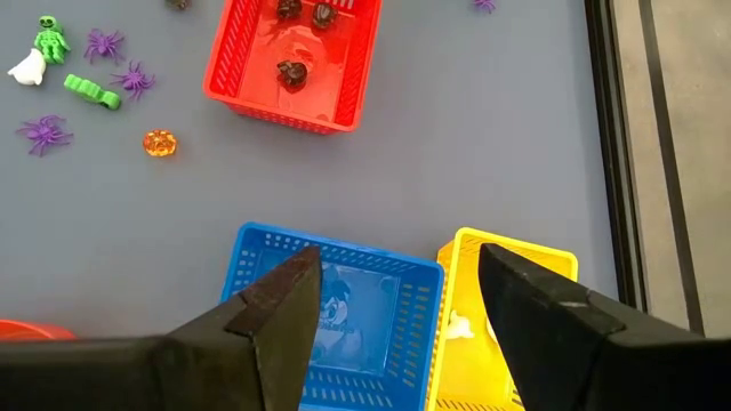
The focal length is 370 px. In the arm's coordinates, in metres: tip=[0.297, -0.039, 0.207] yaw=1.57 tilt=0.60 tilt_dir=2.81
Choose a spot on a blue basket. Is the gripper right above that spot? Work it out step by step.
Blue basket: at (331, 247)
Where the gripper would land: (321, 276)
Offset right in the picture ≈ 0.002 m
Offset up in the picture ≈ 0.020 m
Picture right, in the arm's axes = (cos(yaw), sin(yaw)) = (cos(1.57), sin(1.57)) = (0.001, 1.000)
Picture up, in the arm's axes = (-sin(yaw), cos(yaw)) = (-1.000, 0.001)
Move = offset right * picture right + offset up * picture up = 0.002 * (0.001, 1.000) + 0.020 * (-1.000, 0.001) = (-0.020, 0.002) m
Target = tip + move = (0.297, -0.039) + (-0.020, 0.002) = (0.277, -0.037) m
Length of the move = sqrt((-0.020)^2 + 0.002^2) = 0.02010 m
Lined up (within 0.02 m)? 0.02010 >= 0.02, so no
